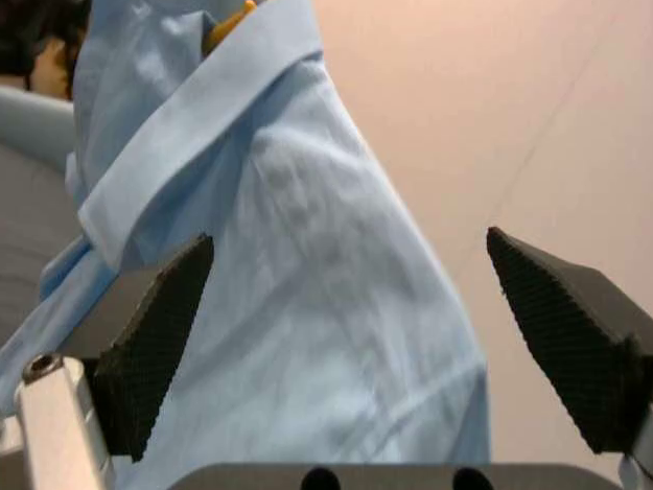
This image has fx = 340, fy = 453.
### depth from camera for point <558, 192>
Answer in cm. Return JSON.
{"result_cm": 57.9}

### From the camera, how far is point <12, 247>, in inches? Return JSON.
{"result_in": 32.0}

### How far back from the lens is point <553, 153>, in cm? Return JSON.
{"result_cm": 59.9}

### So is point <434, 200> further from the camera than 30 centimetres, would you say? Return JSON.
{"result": true}

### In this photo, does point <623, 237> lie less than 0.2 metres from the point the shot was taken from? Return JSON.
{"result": false}

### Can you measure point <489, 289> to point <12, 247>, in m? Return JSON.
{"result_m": 1.091}

